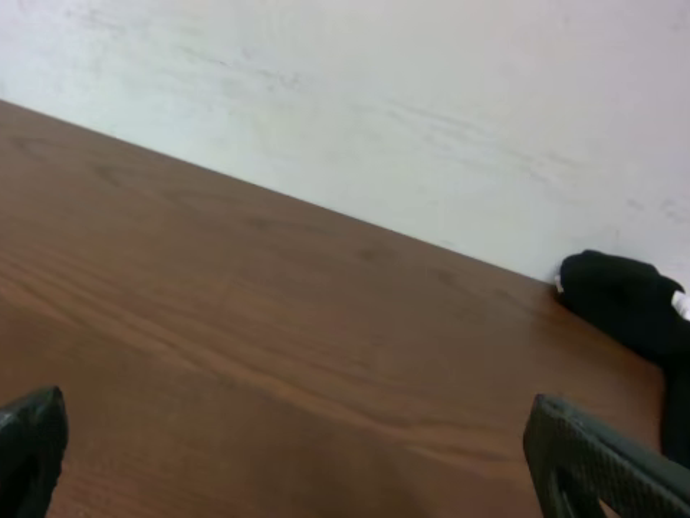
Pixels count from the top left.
- distance camera to the point at (125, 71): 58 centimetres
- the point at (447, 330) depth value: 47 centimetres
- the point at (498, 396) or the point at (71, 350) farther away: the point at (498, 396)
- the point at (160, 397) distance to camera: 29 centimetres
- the point at (278, 206) distance from the point at (120, 112): 26 centimetres
